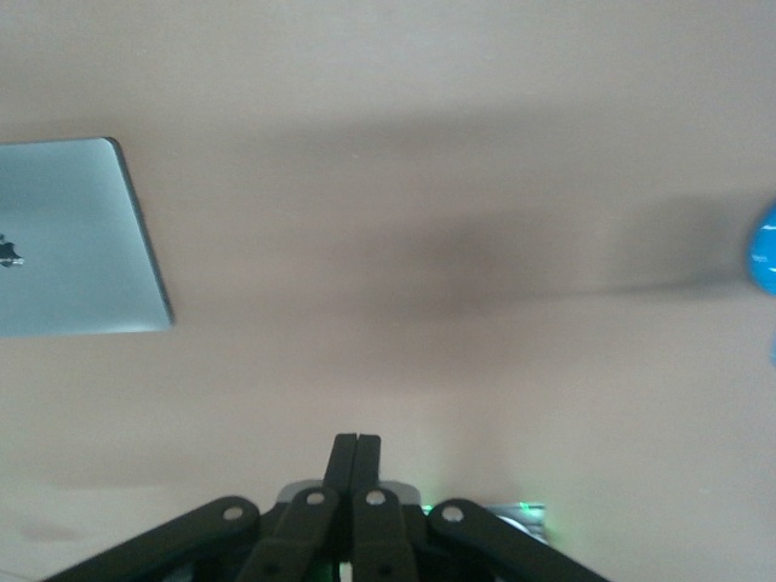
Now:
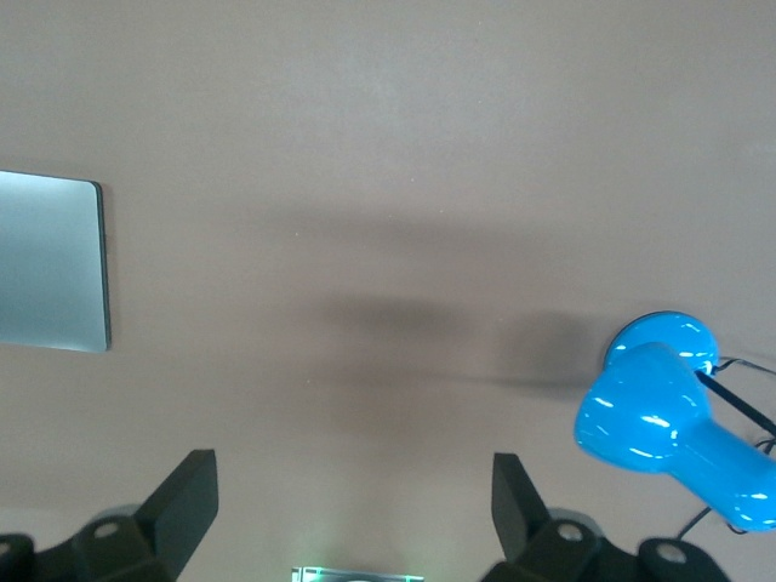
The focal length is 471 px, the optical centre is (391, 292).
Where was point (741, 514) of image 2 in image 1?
out of view
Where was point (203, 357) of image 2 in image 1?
[274, 315]
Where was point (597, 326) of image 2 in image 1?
[738, 205]
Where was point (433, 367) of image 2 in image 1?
[536, 286]
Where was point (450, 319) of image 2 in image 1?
[551, 226]
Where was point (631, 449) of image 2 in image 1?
out of view
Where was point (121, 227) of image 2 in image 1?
[152, 185]
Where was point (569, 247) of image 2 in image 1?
[700, 109]
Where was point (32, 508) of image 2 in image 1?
[142, 485]
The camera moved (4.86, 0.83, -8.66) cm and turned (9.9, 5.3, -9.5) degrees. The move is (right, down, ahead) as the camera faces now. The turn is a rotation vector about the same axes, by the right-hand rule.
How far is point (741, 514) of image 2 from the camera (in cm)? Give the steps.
Same point in image 1: out of view, so can't triangulate
Depth: about 31.5 cm
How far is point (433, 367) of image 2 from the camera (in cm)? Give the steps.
Same point in image 1: (536, 286)
Lens distortion: small
With the camera's turn undone = (536, 286) rotated by (-9.9, -5.3, 9.5) degrees = (484, 387)
Parallax in x = 484 - 433 = 51 px
Pixels from centre = 484 - 391 = 93 px
Depth = (focal length * move right - pixels from centre * move ahead) / parallax = (471 * 4.86 - 93 * (-8.66)) / 51 = (2289.06 - (-805.38)) / 51 = 3094.44 / 51 = 60.7 cm
